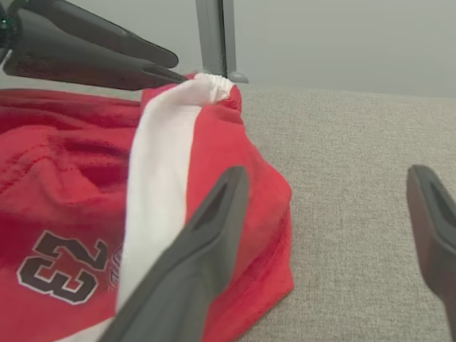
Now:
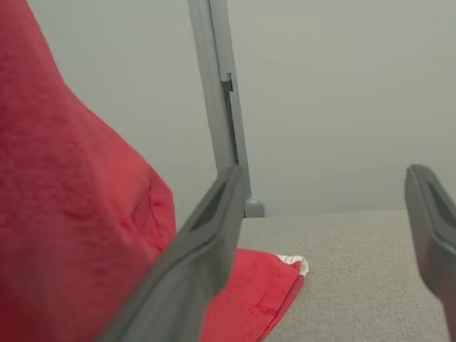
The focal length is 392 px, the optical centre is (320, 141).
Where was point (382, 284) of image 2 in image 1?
[377, 160]
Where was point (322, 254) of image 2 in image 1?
[309, 122]
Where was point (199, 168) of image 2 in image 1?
[178, 28]
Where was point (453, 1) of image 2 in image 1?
out of view
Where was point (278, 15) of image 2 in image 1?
out of view
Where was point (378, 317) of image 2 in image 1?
[369, 192]
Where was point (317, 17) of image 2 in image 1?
out of view
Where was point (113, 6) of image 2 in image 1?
out of view
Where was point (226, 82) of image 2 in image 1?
out of view
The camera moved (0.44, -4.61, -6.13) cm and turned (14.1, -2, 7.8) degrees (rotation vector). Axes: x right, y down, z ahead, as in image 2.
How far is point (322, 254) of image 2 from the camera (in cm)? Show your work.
Match in image 1: (309, 122)
Lens distortion: small
Without the rotation = (309, 122) rotated by (-14.1, 2, -7.8) degrees = (327, 220)
Shift in y = 220 - 254 = -34 px
Pixels from centre = 220 - 141 = 79 px
Depth = (focal length * move down - pixels from centre * move ahead) / shift = (392 * (-4.61) - 79 * (-6.13)) / (-34) = (-1807.12 - (-484.27)) / (-34) = -1322.85 / (-34) = 38.9 cm
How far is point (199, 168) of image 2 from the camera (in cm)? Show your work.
Match in image 1: (178, 28)
Lens distortion: small
Without the rotation = (178, 28) rotated by (-14.1, 2, -7.8) degrees = (191, 146)
Shift in y = 146 - 168 = -22 px
Pixels from centre = 146 - 141 = 5 px
Depth = (focal length * move down - pixels from centre * move ahead) / shift = (392 * (-4.61) - 5 * (-6.13)) / (-22) = (-1807.12 - (-30.65)) / (-22) = -1776.47 / (-22) = 80.7 cm
